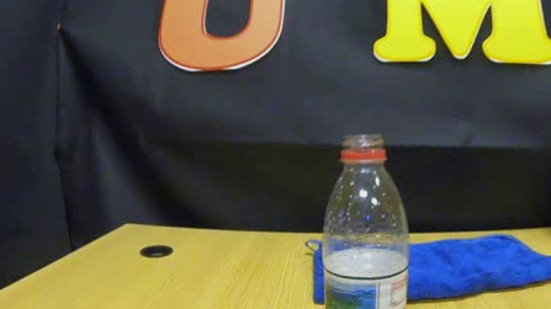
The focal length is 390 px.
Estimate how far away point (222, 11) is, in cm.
65.2
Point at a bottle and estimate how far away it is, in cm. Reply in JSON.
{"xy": [365, 235], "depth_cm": 21.9}
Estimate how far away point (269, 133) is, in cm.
65.3
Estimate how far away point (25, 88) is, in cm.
60.9
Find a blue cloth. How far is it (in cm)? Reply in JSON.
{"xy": [464, 266], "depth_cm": 44.2}
